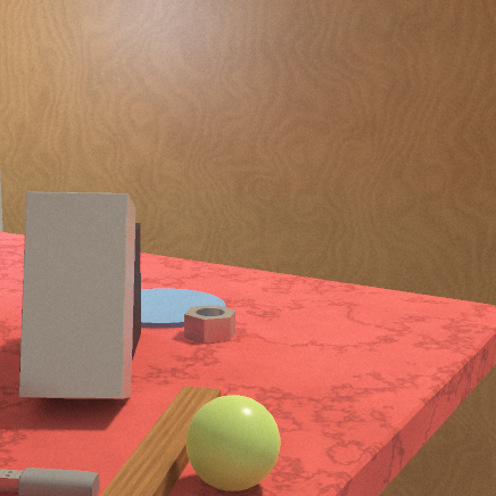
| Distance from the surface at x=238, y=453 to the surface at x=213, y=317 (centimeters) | 23 |
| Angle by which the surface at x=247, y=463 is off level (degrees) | 88 |
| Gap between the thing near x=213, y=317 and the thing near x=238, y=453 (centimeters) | 19 |
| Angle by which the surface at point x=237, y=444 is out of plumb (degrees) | 23 |
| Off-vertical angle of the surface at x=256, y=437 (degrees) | 27 |
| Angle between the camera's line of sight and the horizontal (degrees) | 12 |
